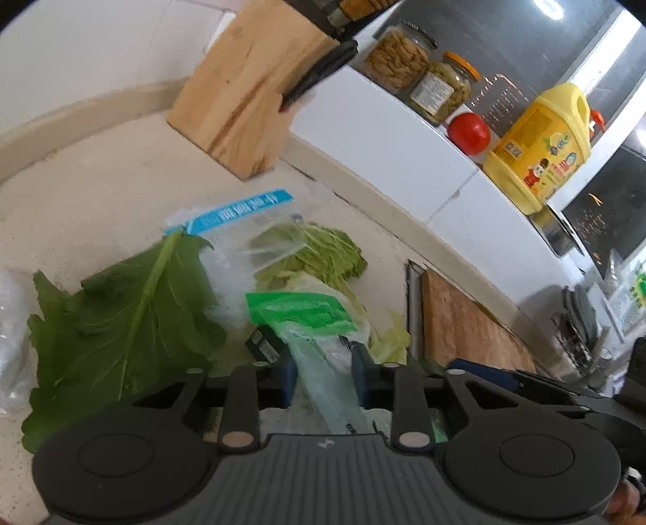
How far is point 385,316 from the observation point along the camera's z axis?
0.325 m

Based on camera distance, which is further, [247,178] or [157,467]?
[247,178]

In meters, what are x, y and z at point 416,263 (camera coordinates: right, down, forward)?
(0.141, -0.022, 0.452)

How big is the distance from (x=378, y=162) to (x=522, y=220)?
0.838ft

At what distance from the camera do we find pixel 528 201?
1.297 ft

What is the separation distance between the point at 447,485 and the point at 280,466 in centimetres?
3.3

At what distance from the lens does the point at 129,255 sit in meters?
0.199

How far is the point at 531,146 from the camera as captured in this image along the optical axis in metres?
0.334

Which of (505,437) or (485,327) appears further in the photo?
(485,327)

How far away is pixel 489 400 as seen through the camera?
7.8cm

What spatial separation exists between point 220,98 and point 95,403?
1.051 ft

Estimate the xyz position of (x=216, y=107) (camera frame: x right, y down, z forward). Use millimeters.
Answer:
(-126, -197, 294)

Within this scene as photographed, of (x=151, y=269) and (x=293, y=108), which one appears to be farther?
(x=293, y=108)

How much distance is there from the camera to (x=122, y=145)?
259mm

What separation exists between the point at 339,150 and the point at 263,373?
39.2cm

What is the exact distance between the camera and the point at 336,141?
411mm

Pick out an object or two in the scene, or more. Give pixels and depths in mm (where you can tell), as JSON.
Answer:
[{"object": "bag", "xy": [319, 343]}, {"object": "big flat dark leaf", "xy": [121, 323], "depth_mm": 159}, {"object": "speckled beige counter", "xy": [101, 190], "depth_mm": 213}]

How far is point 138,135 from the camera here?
28.2 centimetres
